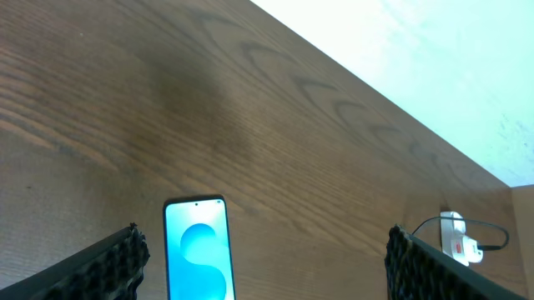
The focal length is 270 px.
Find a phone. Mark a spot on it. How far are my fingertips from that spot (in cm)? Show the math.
Where the fingertips would meet: at (266, 246), depth ≈ 9.5 cm
Phone: at (195, 216), depth ≈ 32.0 cm
Ahead = object depth - fingertip depth = 32.0 - 9.5 = 22.5 cm
Right of the fingertips ≈ -8.6 cm
Down from the fingertips ≈ 4.4 cm
Distance = √(ahead² + right² + down²) = √(22.5² + (-8.6)² + 4.4²) = 24.5 cm
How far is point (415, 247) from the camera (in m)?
0.09
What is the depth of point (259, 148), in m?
0.40
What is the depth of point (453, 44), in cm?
46.9
